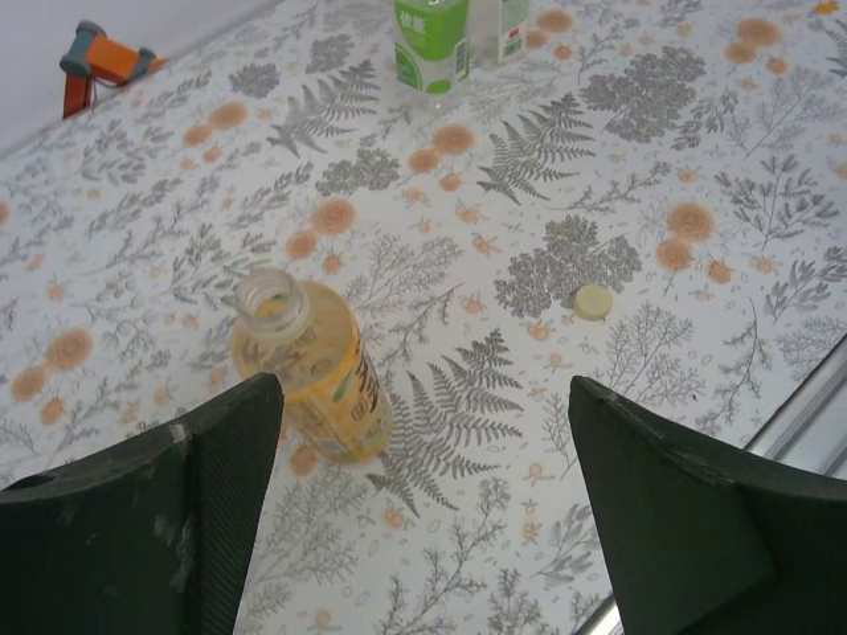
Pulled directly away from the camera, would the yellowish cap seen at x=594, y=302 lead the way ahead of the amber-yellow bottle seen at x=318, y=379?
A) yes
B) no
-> A)
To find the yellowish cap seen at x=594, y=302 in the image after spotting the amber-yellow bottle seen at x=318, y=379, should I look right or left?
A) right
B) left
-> A)
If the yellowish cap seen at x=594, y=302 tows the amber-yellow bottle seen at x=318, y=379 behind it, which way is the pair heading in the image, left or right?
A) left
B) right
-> B)
